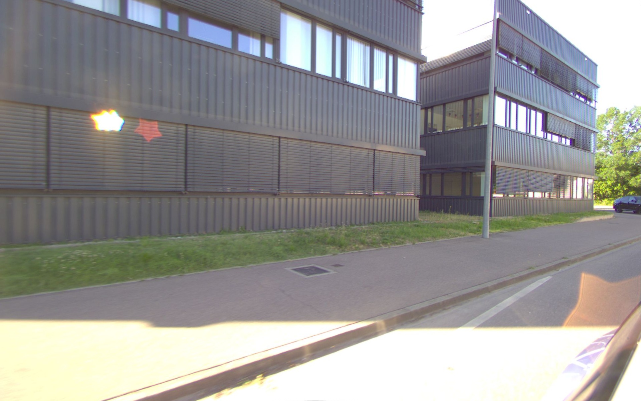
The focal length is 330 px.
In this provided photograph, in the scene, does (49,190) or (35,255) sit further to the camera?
(49,190)

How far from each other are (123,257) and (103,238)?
166cm

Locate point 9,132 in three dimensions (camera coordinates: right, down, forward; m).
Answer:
(-5.50, -1.11, 5.95)

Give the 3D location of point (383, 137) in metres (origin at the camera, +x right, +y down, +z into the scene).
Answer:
(2.39, -2.01, 11.81)

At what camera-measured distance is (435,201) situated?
19.3 metres

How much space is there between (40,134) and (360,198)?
839 centimetres

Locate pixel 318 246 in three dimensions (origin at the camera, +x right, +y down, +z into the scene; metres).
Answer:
(0.06, 1.12, 7.77)

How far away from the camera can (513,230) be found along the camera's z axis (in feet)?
41.4

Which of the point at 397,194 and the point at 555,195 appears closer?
the point at 397,194

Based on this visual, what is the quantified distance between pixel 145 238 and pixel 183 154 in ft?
6.48

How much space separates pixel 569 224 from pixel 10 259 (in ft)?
63.7

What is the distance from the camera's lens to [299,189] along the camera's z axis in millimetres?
9633

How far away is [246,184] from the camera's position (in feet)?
28.3

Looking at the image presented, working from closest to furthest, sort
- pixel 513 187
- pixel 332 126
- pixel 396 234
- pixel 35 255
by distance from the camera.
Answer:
pixel 35 255 → pixel 396 234 → pixel 332 126 → pixel 513 187

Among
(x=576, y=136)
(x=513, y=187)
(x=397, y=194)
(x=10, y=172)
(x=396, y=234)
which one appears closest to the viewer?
(x=10, y=172)

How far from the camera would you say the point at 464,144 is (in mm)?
17867

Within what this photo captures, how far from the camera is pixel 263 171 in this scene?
8.93 metres

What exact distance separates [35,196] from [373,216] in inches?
356

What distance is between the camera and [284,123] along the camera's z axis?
30.7 feet

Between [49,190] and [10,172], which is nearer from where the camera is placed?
[10,172]

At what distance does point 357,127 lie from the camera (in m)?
11.1

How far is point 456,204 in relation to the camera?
18.2 meters

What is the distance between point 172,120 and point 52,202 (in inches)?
109
